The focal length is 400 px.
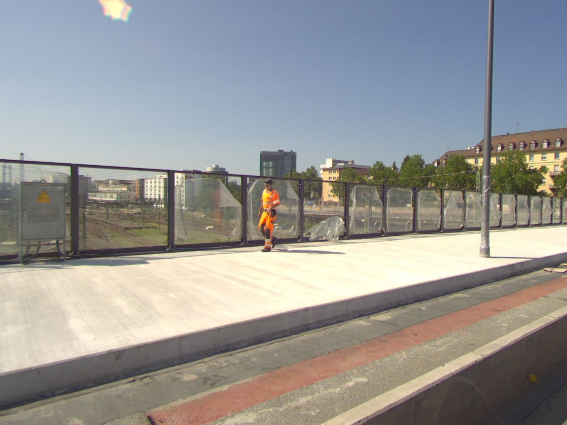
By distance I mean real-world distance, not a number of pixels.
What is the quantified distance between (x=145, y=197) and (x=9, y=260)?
2.77 metres

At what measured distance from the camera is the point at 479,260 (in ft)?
29.9

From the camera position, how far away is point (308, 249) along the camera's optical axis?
10070mm

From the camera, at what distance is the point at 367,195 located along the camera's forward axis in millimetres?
33411

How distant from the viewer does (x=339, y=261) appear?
8.52 meters

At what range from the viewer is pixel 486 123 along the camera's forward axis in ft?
32.0

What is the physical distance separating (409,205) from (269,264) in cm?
916

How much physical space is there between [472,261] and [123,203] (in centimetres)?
787

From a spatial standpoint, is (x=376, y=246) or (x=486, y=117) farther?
(x=376, y=246)

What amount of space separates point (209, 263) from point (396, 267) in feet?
12.3

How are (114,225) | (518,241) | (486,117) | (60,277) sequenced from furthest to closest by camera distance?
1. (518,241)
2. (486,117)
3. (114,225)
4. (60,277)

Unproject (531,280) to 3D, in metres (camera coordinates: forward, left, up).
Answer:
(8.27, -5.33, -1.41)

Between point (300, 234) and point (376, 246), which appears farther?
point (300, 234)

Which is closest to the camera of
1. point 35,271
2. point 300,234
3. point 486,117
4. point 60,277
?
point 60,277

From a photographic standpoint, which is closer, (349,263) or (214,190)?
(349,263)

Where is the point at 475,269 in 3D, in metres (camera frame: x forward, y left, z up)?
(8.04, -3.98, -1.14)

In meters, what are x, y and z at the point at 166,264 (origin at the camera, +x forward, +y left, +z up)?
(7.66, 2.21, -0.94)

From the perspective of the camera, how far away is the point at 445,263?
8.66 m

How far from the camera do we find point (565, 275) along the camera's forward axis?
8.80m

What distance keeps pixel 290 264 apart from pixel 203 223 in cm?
296

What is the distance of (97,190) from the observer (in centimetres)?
849

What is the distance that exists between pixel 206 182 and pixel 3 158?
4.06m

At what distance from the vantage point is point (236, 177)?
10564 millimetres
